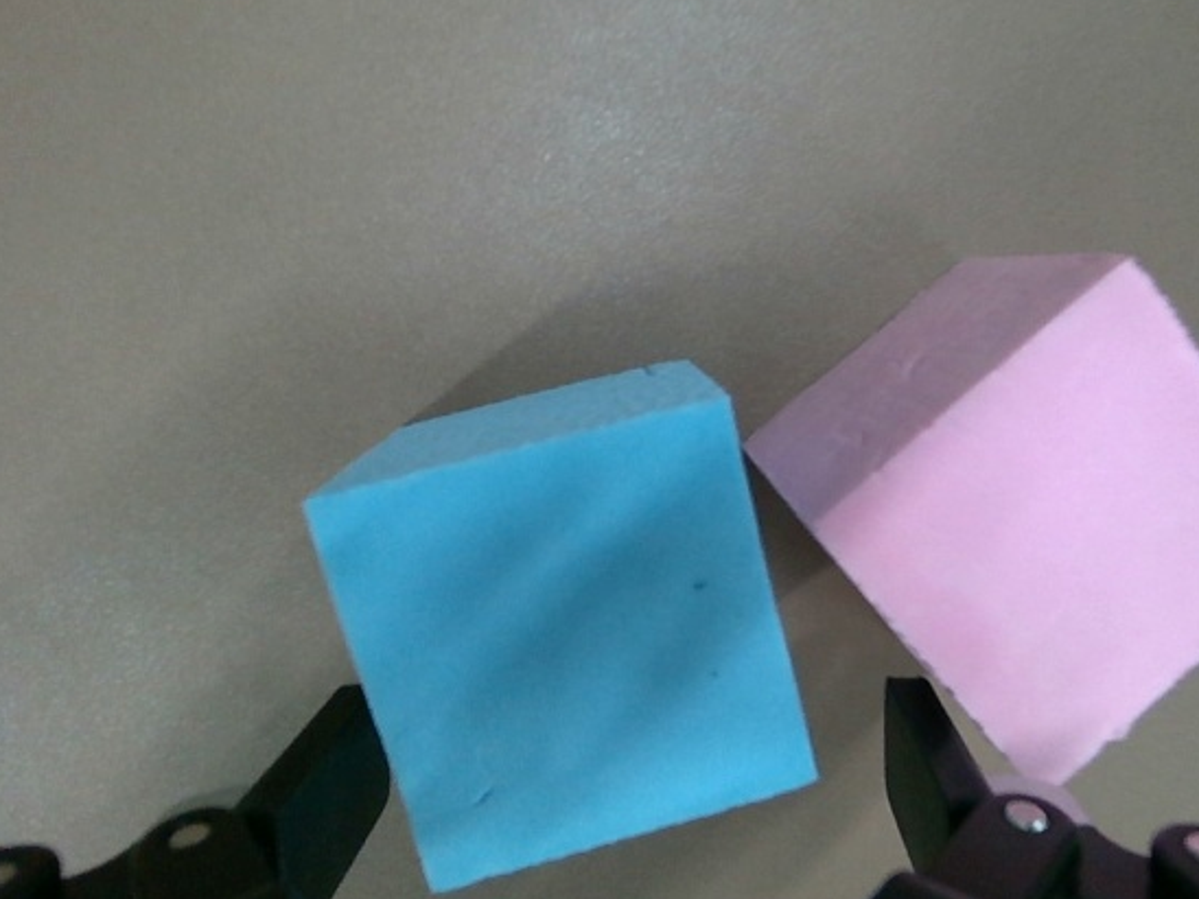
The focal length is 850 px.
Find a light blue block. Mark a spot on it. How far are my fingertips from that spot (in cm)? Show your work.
Where the fingertips would meet: at (636, 696), depth: about 16.4 cm
Light blue block: at (543, 565), depth: about 11.2 cm
Forward = object depth - fingertip depth = 11.2 - 16.4 = -5.2 cm
Right of the fingertips: about -0.9 cm
Down from the fingertips: about -3.6 cm
Total distance = sqrt(forward^2 + right^2 + down^2) = sqrt((-5.2)^2 + (-0.9)^2 + (-3.6)^2) = 6.4 cm
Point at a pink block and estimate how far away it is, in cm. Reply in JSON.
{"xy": [1029, 466], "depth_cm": 11.6}
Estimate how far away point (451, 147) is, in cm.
15.6
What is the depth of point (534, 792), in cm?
11.6
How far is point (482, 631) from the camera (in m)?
0.112
